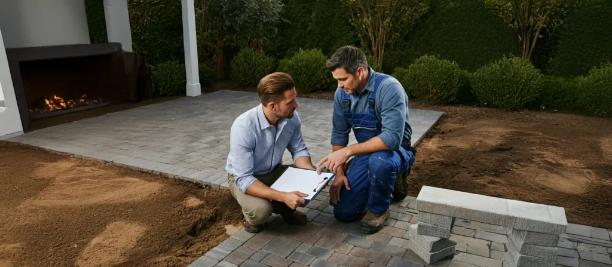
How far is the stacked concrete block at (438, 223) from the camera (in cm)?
311.1
